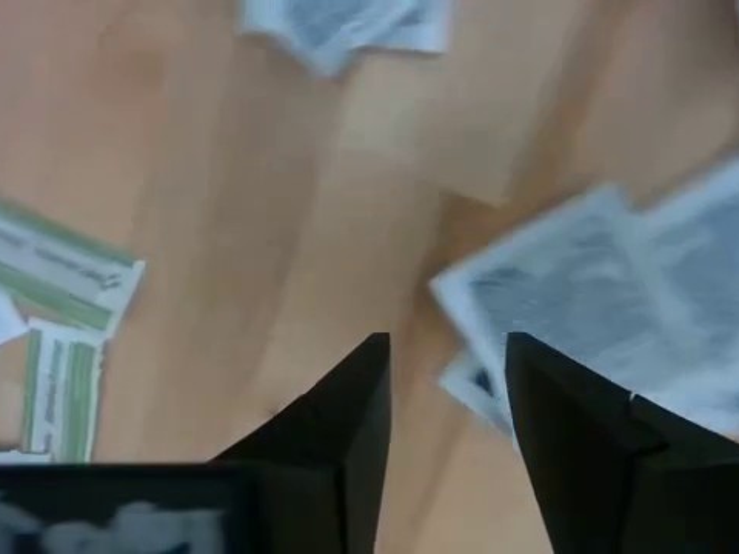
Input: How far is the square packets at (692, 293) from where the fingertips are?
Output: 6.1 cm
